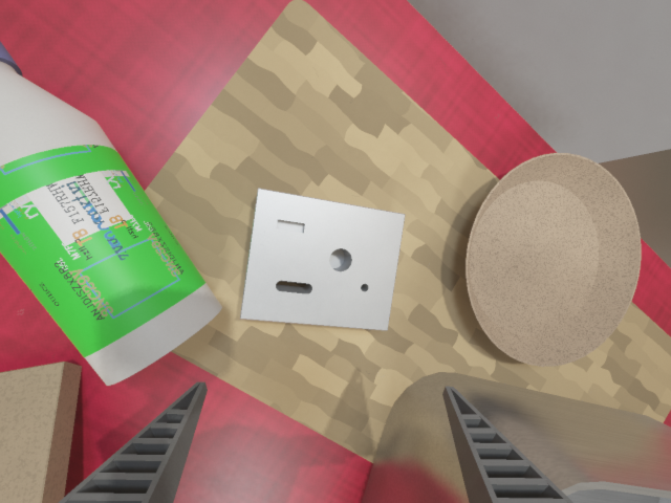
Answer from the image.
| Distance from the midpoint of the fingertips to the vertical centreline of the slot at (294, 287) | 3.3 centimeters |
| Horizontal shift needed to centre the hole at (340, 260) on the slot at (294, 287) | 3.0 centimeters |
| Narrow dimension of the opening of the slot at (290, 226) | 0.5 centimeters |
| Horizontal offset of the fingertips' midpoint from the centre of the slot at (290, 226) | 6.6 centimeters |
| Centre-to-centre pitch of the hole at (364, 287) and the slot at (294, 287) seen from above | 4.0 centimeters |
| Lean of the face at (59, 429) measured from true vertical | 0° |
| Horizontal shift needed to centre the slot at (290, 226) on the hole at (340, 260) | 3.4 centimeters |
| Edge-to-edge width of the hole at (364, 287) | 0.5 centimeters |
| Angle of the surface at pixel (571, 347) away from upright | 38° |
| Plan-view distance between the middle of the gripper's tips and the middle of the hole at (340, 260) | 5.0 centimeters |
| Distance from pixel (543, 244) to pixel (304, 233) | 17.6 centimeters |
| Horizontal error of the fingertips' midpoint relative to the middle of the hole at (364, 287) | 4.5 centimeters |
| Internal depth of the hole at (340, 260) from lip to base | 1.7 centimeters |
